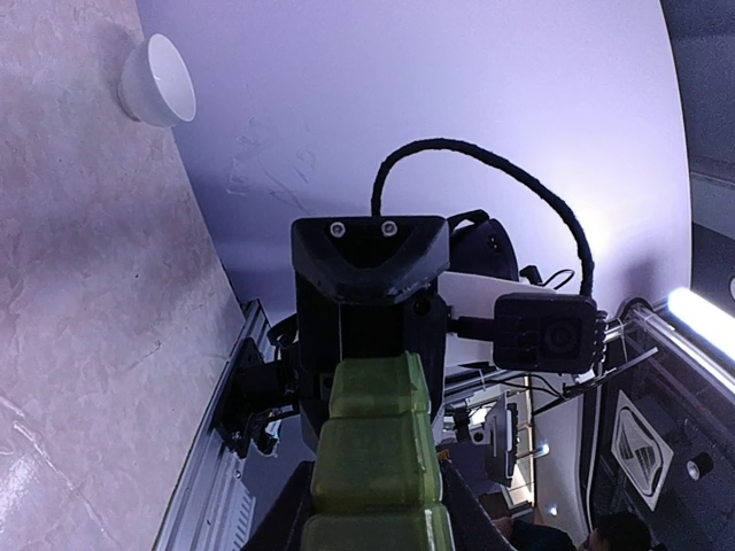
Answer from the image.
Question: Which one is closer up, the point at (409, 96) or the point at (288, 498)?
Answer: Going with the point at (288, 498).

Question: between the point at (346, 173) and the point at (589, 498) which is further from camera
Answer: Probably the point at (589, 498).

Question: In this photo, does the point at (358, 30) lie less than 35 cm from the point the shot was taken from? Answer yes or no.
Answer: no

